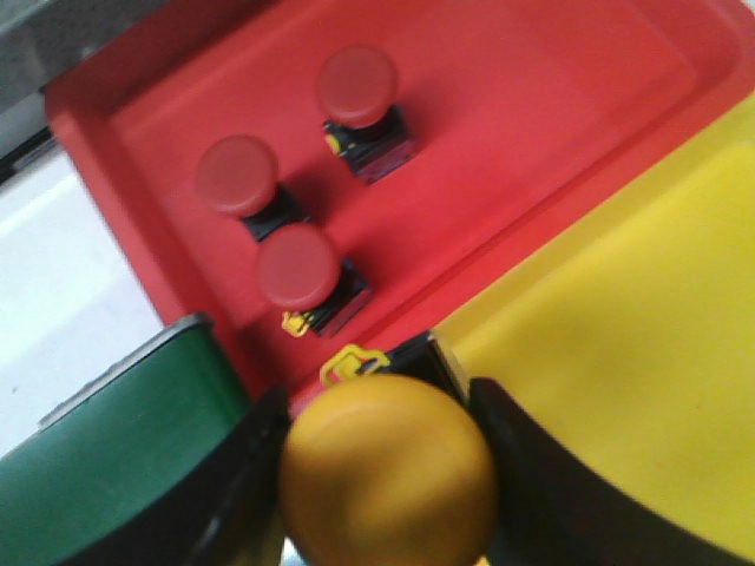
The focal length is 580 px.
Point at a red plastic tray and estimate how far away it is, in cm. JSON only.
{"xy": [538, 105], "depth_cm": 32.9}
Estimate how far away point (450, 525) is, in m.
0.086
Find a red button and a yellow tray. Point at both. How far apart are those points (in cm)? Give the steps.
Red button: at (358, 81), depth ≈ 26.6 cm
Yellow tray: at (617, 335), depth ≈ 29.7 cm
Gap across the image ≈ 17.7 cm
Depth gap = 29.7 − 26.6 = 3.1 cm
Total distance = √(gap across the image² + depth gap²) = √(17.7² + 3.1²) = 18.0 cm
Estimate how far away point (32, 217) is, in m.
0.360
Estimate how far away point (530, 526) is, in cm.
7.4
